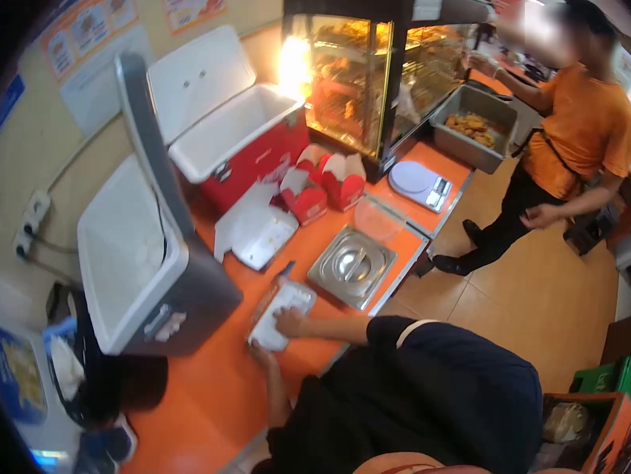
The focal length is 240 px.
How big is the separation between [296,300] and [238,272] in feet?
0.624

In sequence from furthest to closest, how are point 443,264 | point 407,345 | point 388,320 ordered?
point 443,264, point 388,320, point 407,345

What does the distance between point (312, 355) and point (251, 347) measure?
19.5 cm

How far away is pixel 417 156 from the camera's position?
2.794 feet

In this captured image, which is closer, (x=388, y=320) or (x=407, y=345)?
(x=407, y=345)

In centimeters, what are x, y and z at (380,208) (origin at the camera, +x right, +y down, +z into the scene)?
(20.5, -9.1, 74.4)

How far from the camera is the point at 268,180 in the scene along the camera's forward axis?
68.2 cm

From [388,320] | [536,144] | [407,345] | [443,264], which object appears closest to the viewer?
[407,345]

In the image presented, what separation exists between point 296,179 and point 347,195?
0.502 feet

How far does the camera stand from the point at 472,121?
866mm

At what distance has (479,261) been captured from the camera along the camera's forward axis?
4.480 feet

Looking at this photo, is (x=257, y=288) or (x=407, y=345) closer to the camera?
(x=407, y=345)

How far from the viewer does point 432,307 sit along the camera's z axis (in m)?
1.297

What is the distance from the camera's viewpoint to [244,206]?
77.3cm

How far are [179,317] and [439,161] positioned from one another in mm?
1021

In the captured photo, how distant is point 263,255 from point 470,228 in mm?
1443

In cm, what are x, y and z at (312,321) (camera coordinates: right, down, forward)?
(-0.8, 19.2, 53.6)

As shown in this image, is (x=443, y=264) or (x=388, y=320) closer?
(x=388, y=320)

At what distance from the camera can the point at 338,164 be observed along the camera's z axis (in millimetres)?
740

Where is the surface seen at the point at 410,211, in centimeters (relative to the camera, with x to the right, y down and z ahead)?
(30.1, -8.3, 73.2)

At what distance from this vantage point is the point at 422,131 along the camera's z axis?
844 millimetres

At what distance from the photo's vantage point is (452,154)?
86.9cm

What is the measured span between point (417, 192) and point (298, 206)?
0.401m
